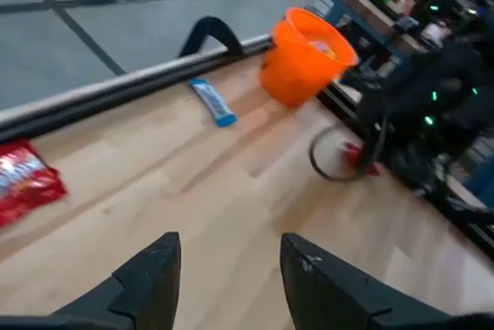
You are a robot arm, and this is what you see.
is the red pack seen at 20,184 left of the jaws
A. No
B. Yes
B
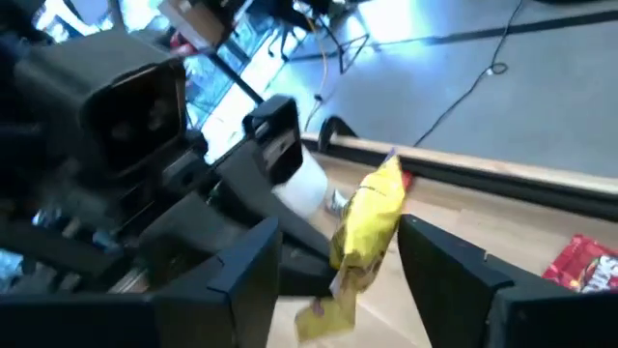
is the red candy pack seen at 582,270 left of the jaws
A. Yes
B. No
B
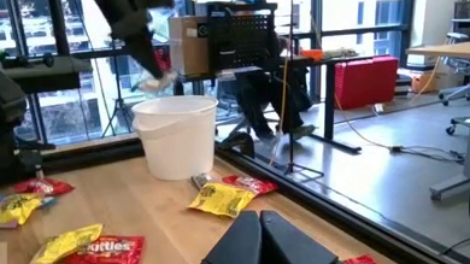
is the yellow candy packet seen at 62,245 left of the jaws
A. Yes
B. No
A
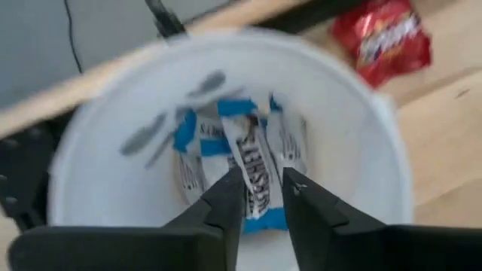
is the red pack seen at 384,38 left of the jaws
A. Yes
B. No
B
